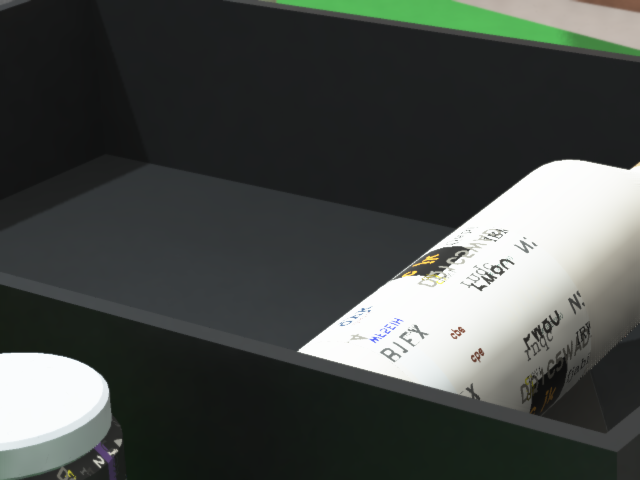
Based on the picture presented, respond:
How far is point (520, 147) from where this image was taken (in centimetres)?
113.1

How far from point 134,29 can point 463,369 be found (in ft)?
1.709

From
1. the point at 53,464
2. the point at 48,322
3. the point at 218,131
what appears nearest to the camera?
the point at 53,464

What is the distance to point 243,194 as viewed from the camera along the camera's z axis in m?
1.247

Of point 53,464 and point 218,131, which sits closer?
point 53,464

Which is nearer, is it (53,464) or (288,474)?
(53,464)

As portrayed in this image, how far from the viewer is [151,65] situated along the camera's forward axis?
128.0 cm

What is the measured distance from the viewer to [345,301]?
1.086 metres

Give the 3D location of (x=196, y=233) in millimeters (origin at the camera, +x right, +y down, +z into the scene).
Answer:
(-73, -4, 1190)

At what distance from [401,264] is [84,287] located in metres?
0.176

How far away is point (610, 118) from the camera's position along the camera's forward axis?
1.089 m

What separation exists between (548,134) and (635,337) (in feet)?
0.475

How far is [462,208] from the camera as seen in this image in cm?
116.9

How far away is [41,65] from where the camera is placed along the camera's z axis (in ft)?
4.155

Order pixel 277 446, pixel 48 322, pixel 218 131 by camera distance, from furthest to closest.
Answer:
pixel 218 131
pixel 48 322
pixel 277 446

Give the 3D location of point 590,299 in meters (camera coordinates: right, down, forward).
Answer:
(0.119, 0.026, 0.892)

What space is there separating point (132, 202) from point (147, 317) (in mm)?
462

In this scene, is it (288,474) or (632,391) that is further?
(632,391)

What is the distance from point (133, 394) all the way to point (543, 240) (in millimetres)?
205

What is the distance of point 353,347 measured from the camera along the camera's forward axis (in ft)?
2.673

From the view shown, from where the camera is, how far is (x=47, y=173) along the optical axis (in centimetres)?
128.9

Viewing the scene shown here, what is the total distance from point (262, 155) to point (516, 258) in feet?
1.291

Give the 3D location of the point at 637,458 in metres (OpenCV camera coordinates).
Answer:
(0.107, 0.073, 0.680)
